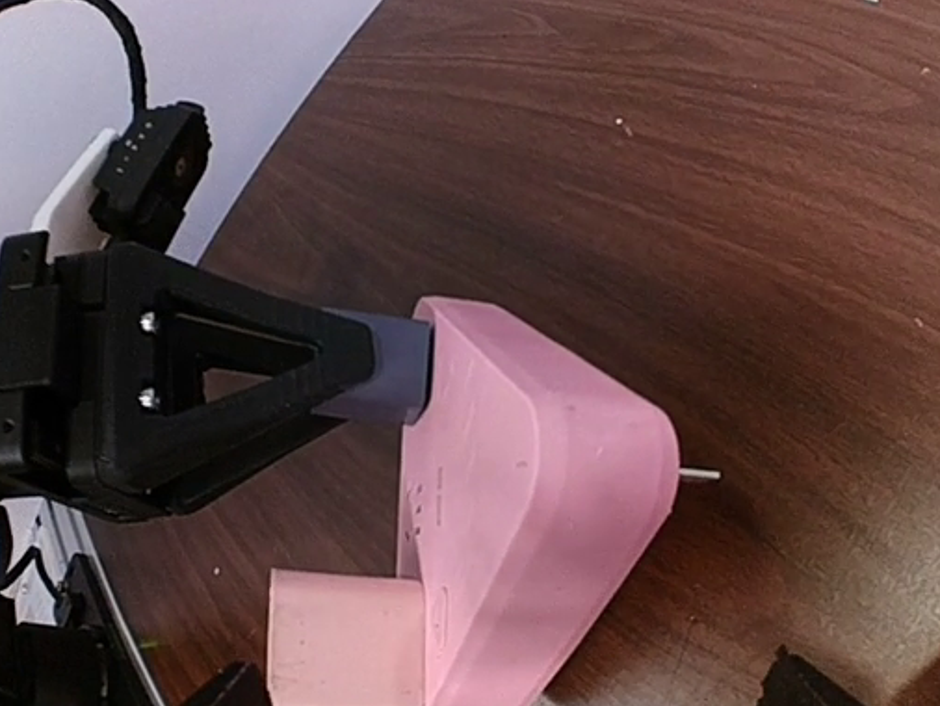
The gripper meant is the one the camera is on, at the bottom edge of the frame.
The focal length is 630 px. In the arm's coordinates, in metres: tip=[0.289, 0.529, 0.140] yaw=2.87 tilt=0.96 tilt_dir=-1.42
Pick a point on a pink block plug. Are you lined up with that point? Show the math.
Pink block plug: at (344, 651)
Going straight down, the gripper lands at: (698, 662)
Gap right in the image ≈ -0.066 m
Gap up in the image ≈ 0.006 m
Image right, in the arm's axes = (cos(yaw), sin(yaw)) = (cos(2.87), sin(2.87)) = (-0.963, 0.268)
Image up, in the arm's axes = (-sin(yaw), cos(yaw)) = (-0.268, -0.963)
Move = gap right × image right + gap up × image up = -0.066 × (-0.963, 0.268) + 0.006 × (-0.268, -0.963) = (0.062, -0.023) m
Target = tip + move = (0.289, 0.529) + (0.062, -0.023) = (0.351, 0.506) m
Distance to move = √(0.062² + (-0.023)²) = 0.066 m
Lined up (within 0.02 m)? 0.066 ≥ 0.02, so no
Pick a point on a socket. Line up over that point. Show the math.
Socket: at (543, 521)
Going straight down, the gripper lands at: (698, 662)
Gap right in the image ≈ 0.001 m
Gap up in the image ≈ 0.033 m
Image right, in the arm's axes = (cos(yaw), sin(yaw)) = (cos(2.87), sin(2.87)) = (-0.963, 0.268)
Image up, in the arm's axes = (-sin(yaw), cos(yaw)) = (-0.268, -0.963)
Move = gap right × image right + gap up × image up = 0.001 × (-0.963, 0.268) + 0.033 × (-0.268, -0.963) = (-0.010, -0.032) m
Target = tip + move = (0.289, 0.529) + (-0.010, -0.032) = (0.279, 0.497) m
Distance to move = √((-0.010)² + (-0.032)²) = 0.034 m
Lined up before moving (within 0.02 m)? 0.034 ≥ 0.02, so no
